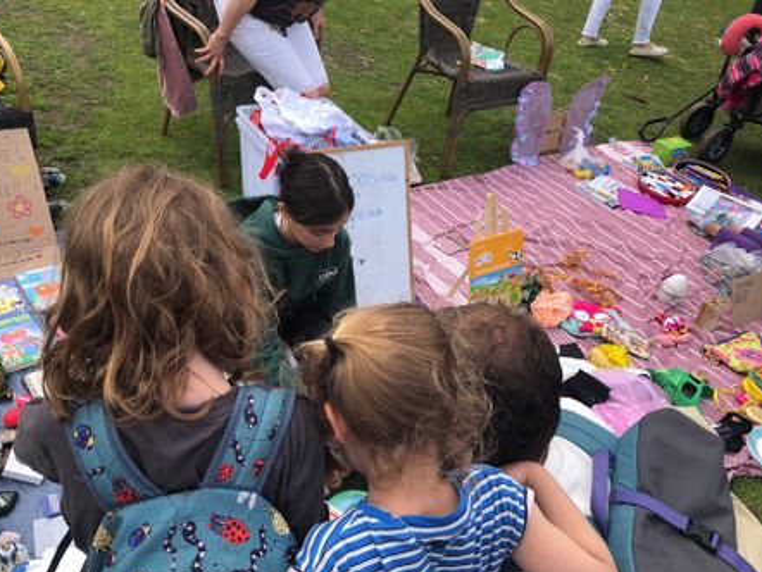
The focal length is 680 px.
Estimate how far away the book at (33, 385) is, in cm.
264.3
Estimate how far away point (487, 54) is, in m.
4.848
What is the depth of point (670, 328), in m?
3.558
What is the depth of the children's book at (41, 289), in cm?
310.7
